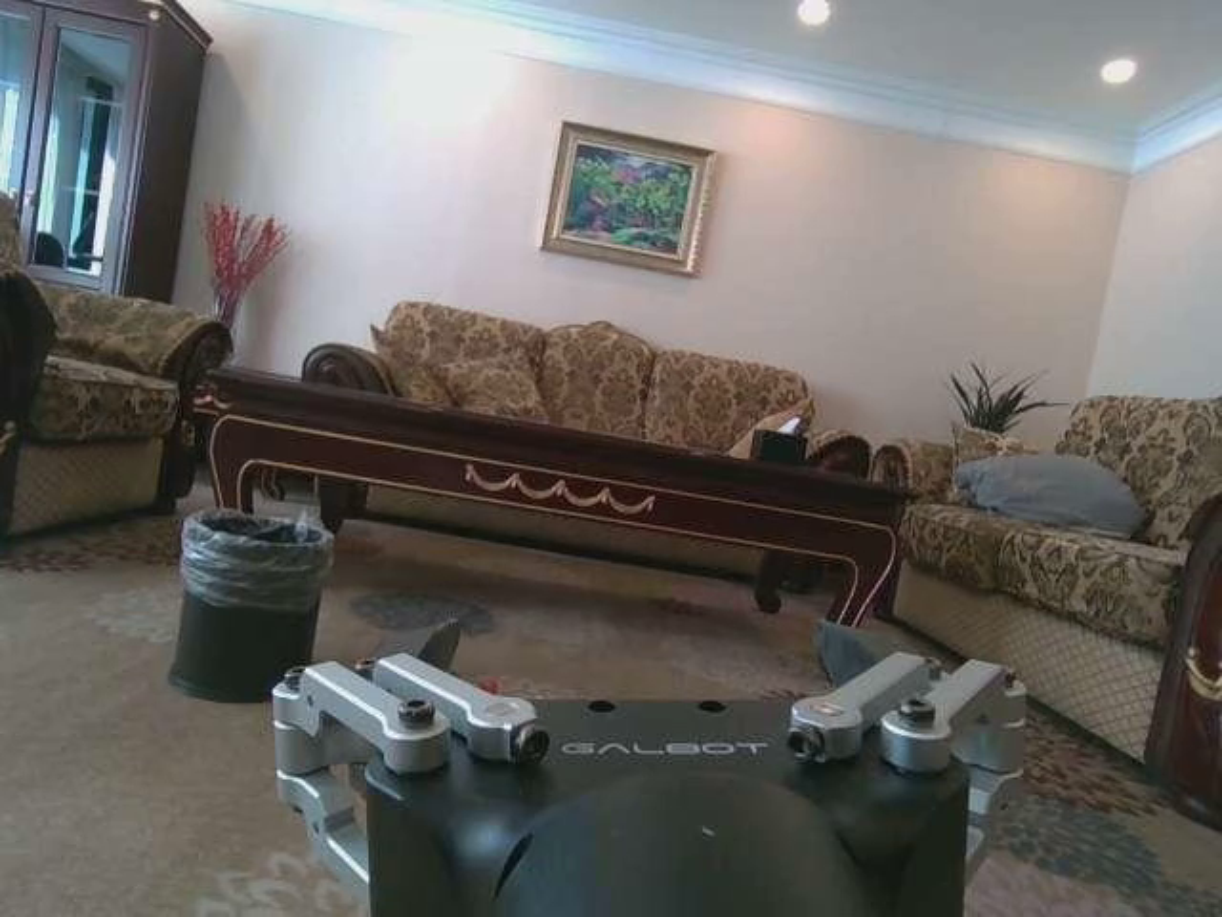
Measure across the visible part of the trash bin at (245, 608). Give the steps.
Real size ≈ 20.3 cm
Edges: (183, 600), (315, 617)
Apparent size = √((315 − 183)² + (617 − 600)²) = 133 px
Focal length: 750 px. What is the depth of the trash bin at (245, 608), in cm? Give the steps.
Depth = focal length × real size ÷ apparent size = 750 × 20.3 ÷ 133 = 114.5 cm
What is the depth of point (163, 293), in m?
3.581
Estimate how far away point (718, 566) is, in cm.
299.6
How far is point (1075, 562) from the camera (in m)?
1.705
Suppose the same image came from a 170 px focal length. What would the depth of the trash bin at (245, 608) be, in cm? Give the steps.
Depth = focal length × real size ÷ apparent size = 170 × 20.3 ÷ 133 = 25.9 cm
